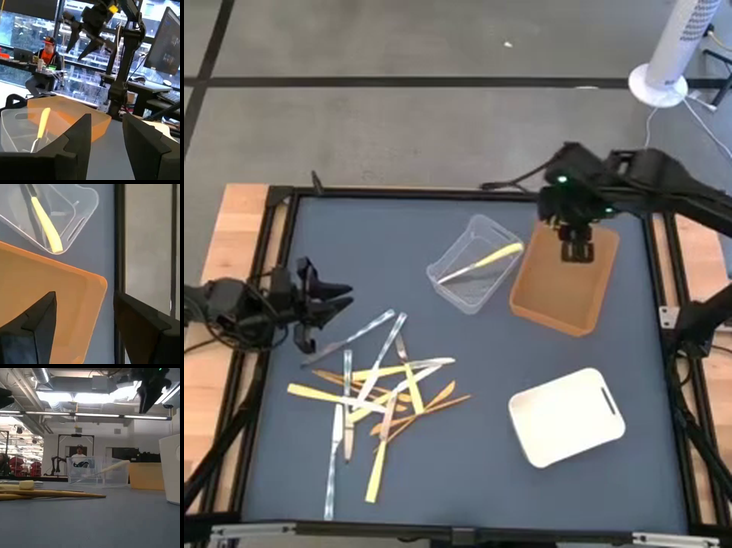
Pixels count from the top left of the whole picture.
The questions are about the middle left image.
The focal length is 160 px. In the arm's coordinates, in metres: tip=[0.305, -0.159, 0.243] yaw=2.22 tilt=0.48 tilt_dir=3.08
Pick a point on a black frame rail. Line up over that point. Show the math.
Black frame rail: at (120, 244)
Going straight down, the gripper lands at: (36, 281)
Offset right in the picture ≈ 0.199 m
Offset up in the picture ≈ 0.086 m
Picture right, in the arm's axes = (cos(yaw), sin(yaw)) = (cos(2.22), sin(2.22)) = (-0.605, 0.797)
Picture up, in the arm's axes = (-sin(yaw), cos(yaw)) = (-0.797, -0.605)
Move = offset right × picture right + offset up × picture up = 0.199 × (-0.605, 0.797) + 0.086 × (-0.797, -0.605) = (-0.189, 0.107) m
New position = tip + move = (0.305, -0.159) + (-0.189, 0.107) = (0.116, -0.052) m
Length of the move = √((-0.189)² + 0.107²) = 0.217 m
Already lined up (within 0.02 m)? 0.217 ≥ 0.02, so no
